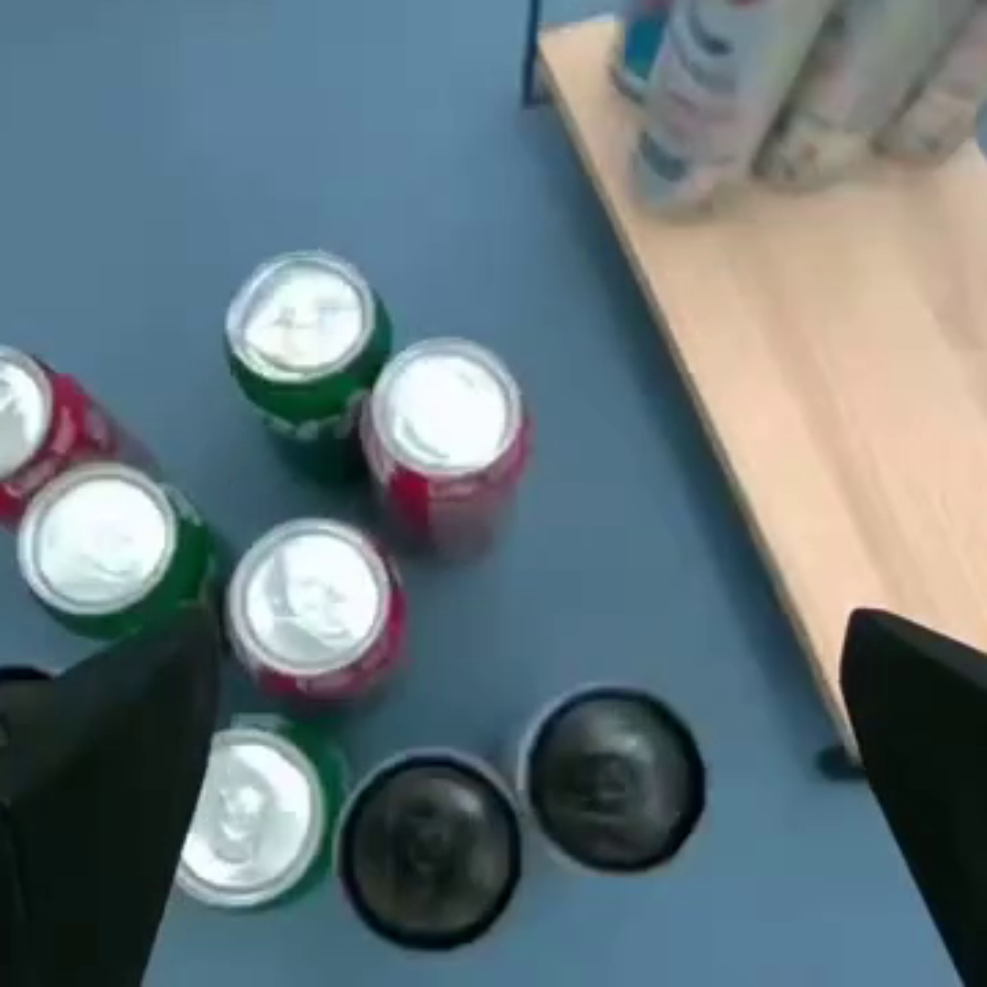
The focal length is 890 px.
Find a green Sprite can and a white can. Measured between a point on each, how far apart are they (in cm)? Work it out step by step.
Green Sprite can: at (259, 854), depth ≈ 28.3 cm
White can: at (738, 42), depth ≈ 32.8 cm
Offset in the image plane ≈ 32.8 cm
Depth offset = 32.8 - 28.3 = 4.5 cm
Total distance = √(offset in the image plane² + depth offset²) = √(32.8² + 4.5²) = 33.1 cm
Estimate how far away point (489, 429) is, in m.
0.33
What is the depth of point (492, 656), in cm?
42.3
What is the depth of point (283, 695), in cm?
31.5
